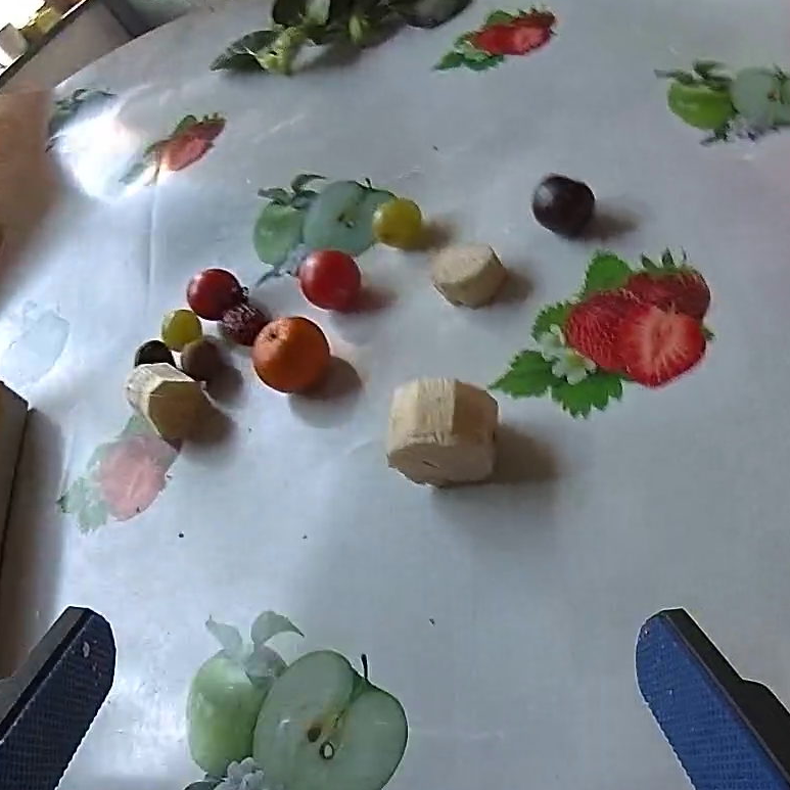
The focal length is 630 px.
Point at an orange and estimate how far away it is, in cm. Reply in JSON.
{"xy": [290, 349], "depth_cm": 27.3}
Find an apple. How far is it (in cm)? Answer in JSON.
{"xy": [330, 736], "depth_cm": 19.1}
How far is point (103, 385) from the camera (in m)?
0.369
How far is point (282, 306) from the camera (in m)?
0.331
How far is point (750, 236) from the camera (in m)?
0.218
